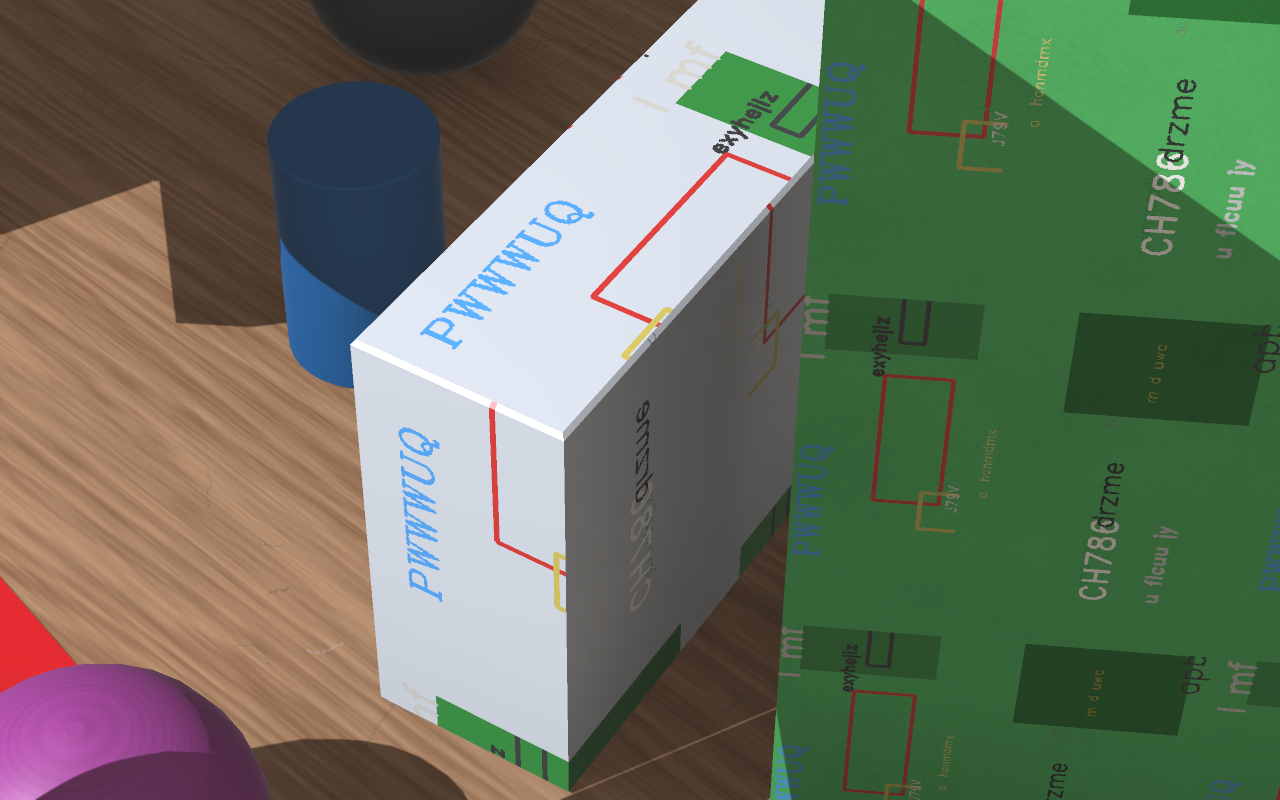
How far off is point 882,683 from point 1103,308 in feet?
0.295

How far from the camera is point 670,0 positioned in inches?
25.99

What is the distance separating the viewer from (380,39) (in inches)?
24.03

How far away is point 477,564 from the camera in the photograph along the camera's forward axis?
1.527ft

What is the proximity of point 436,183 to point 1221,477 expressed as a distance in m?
0.185

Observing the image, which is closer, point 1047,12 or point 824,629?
point 1047,12

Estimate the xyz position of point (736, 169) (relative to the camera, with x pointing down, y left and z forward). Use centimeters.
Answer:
(-3.9, -1.6, 47.7)

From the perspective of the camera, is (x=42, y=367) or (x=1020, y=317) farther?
(x=42, y=367)

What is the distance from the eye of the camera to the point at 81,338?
0.576 m

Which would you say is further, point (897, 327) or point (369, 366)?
point (369, 366)

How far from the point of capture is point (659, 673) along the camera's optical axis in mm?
511

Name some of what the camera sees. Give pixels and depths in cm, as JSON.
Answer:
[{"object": "box", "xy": [596, 396], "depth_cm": 43.8}]

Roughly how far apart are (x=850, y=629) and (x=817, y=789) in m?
0.042

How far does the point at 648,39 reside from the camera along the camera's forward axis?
0.649 metres

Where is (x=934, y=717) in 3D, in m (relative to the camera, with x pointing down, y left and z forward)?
(0.053, -0.049, 0.464)

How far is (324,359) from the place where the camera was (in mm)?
563

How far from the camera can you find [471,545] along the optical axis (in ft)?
1.519

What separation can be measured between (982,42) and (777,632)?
0.180 m
